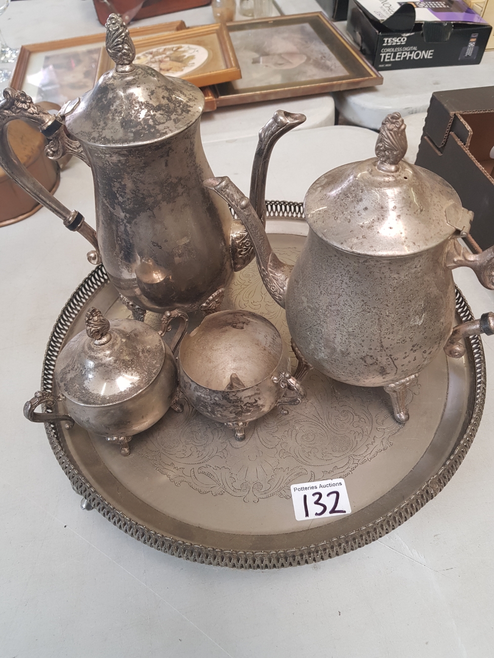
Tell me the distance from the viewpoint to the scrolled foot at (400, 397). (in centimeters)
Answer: 49.1 cm.
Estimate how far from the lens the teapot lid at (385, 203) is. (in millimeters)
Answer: 377 mm.
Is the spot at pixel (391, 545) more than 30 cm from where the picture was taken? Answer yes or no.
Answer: Yes.
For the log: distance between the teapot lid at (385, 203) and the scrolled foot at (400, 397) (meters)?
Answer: 0.181 m.
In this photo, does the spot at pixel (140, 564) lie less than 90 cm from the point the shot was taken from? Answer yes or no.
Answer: Yes.
